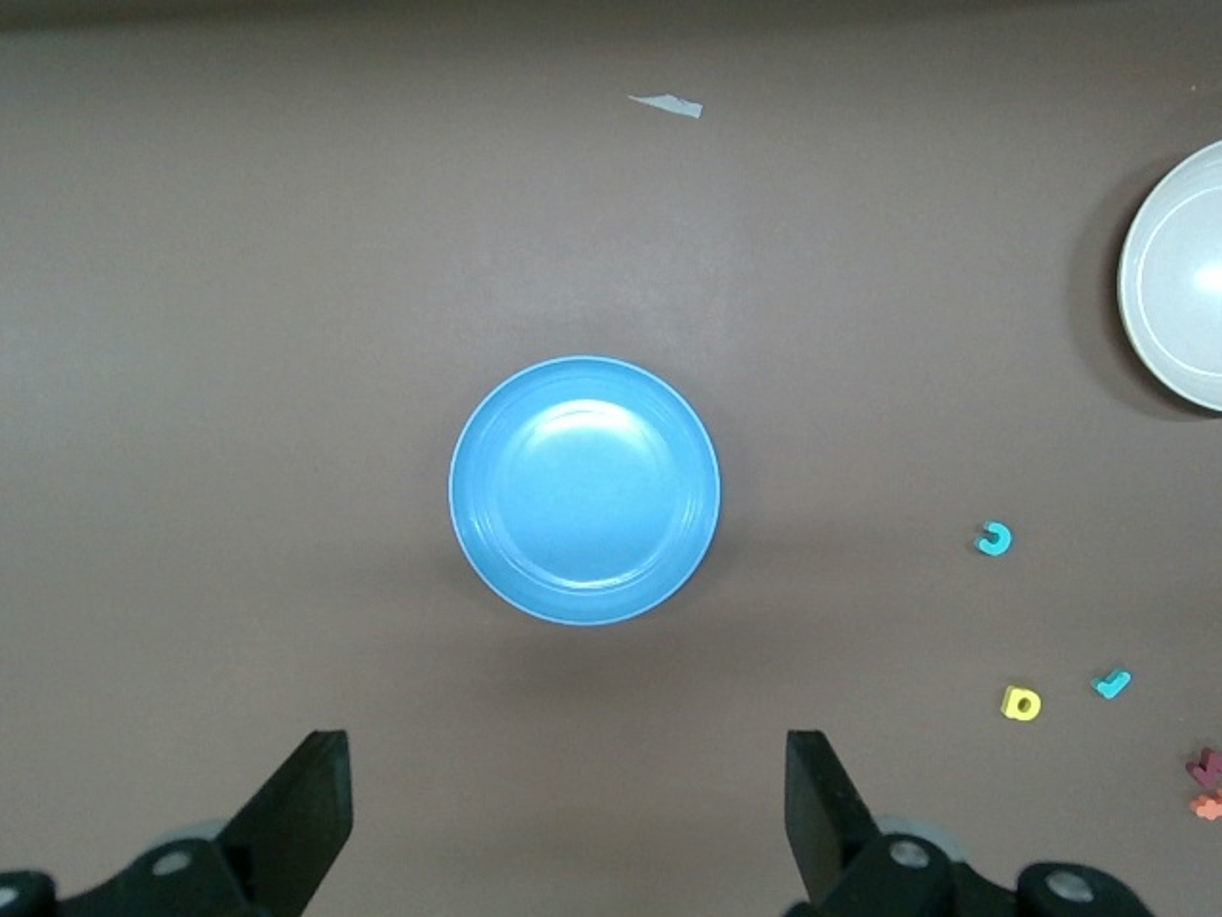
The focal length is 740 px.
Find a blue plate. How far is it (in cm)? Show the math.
Position in the image: (583, 490)
Edge pixels: (449, 490), (720, 490)
Apparent size = 720 - 449 = 271 px
True size ≈ 19.9 cm
Distance from the camera = focal length · true size / apparent size = 740 · 19.9 / 271 = 54.3 cm
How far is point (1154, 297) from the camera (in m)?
0.540
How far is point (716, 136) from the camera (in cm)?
54.2
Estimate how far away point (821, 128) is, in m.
0.541
